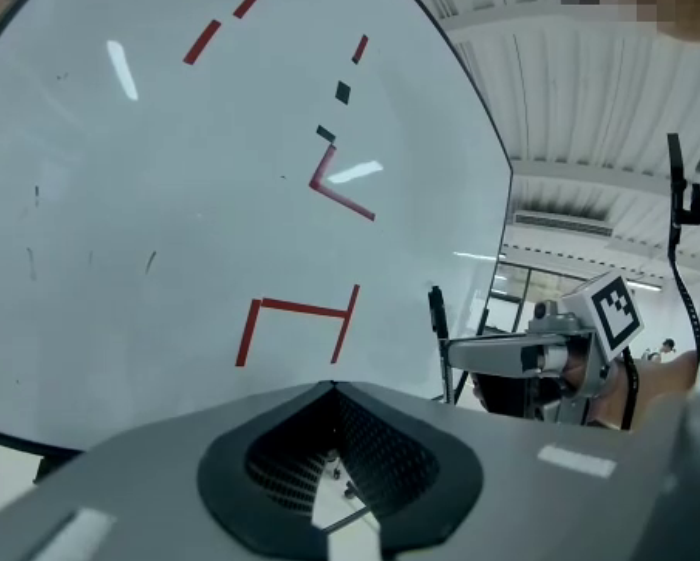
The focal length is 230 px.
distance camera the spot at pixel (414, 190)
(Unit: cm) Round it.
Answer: 39 cm
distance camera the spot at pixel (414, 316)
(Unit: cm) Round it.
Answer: 46 cm
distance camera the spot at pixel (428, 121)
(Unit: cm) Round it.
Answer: 38 cm
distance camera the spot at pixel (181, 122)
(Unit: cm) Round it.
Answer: 15 cm
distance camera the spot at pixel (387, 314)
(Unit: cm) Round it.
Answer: 40 cm
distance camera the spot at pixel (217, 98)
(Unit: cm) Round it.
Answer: 17 cm
